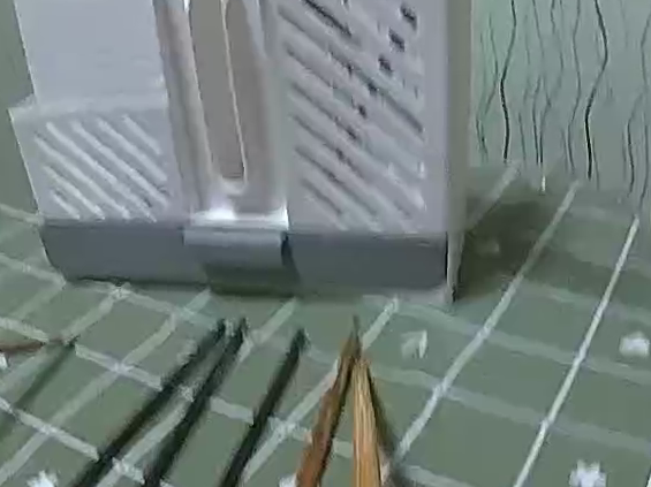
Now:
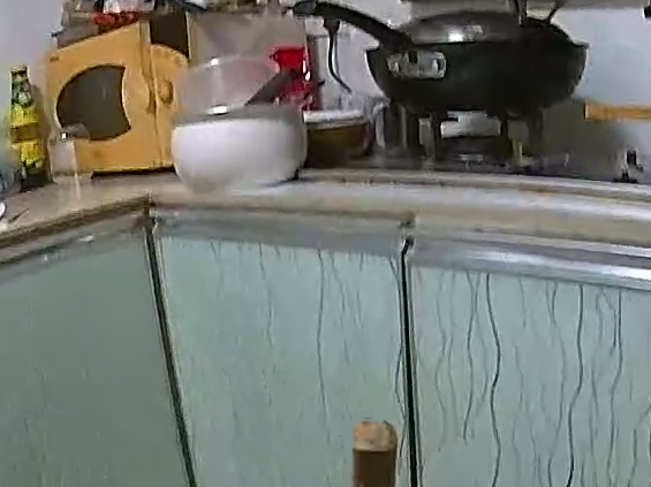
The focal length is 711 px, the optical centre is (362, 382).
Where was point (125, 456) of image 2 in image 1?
hidden
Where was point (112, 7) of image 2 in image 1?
out of view
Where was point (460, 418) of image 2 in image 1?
out of view
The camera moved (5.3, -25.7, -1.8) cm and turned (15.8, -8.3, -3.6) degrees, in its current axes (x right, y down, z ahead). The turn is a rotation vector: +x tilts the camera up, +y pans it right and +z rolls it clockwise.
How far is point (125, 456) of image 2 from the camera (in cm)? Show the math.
Match in image 1: hidden, so can't triangulate
Estimated depth ≈ 105.8 cm
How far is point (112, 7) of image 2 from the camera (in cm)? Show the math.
Match in image 1: out of view, so can't triangulate
Estimated depth ≈ 115.2 cm
